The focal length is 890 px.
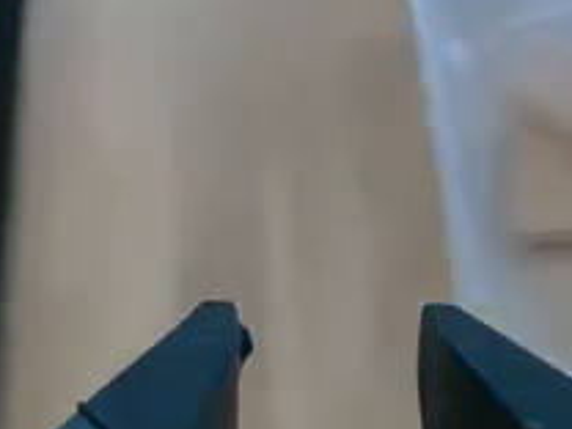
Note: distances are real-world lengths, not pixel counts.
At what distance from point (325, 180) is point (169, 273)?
0.088m

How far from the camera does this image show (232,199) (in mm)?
436

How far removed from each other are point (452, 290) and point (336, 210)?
0.067 m

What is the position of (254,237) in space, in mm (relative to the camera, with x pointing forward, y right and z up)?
(423, -16, -11)

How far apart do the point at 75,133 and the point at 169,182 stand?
73 mm

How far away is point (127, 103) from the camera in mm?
483

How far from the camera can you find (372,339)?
383mm

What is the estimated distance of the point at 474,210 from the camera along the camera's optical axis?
388 mm

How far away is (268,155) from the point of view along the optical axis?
0.439 meters

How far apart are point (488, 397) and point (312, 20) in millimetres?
397

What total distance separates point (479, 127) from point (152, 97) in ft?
0.586

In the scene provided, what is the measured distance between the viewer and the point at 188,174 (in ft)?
1.480

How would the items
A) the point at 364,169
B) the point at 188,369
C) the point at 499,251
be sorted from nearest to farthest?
the point at 188,369, the point at 499,251, the point at 364,169

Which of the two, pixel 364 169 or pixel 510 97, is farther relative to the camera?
pixel 364 169

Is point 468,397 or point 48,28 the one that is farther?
point 48,28

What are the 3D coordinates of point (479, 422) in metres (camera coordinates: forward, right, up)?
(0.084, 0.018, -0.019)

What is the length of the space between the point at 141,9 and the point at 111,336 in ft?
0.635

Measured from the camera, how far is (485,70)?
0.412 m

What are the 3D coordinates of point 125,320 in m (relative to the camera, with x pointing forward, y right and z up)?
(0.429, -0.078, -0.051)

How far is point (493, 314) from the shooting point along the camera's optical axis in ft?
1.203

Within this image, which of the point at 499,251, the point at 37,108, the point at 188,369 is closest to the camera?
the point at 188,369

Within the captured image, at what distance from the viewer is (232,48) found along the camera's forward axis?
1.551 ft

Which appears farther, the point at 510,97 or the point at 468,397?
the point at 510,97
